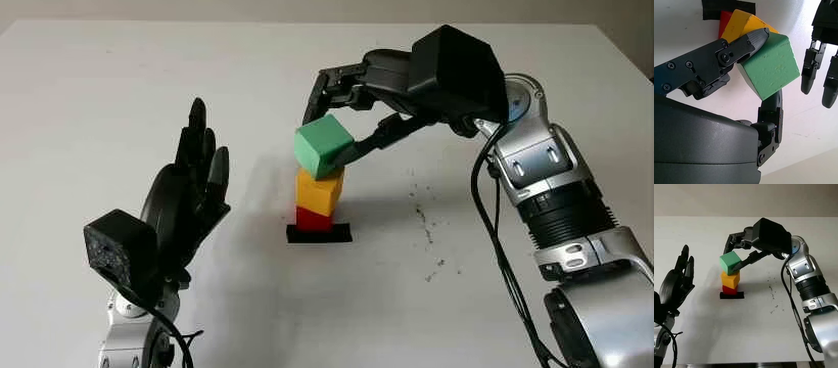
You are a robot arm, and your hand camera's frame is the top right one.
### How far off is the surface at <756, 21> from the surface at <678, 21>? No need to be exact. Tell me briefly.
Estimated: 5 inches.

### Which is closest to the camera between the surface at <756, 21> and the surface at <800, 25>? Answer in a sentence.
The surface at <756, 21> is closest.

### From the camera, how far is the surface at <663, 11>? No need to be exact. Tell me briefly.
About 8 inches from the camera.

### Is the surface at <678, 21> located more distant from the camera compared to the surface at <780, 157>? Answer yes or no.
No

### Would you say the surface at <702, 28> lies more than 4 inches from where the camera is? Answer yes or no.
Yes

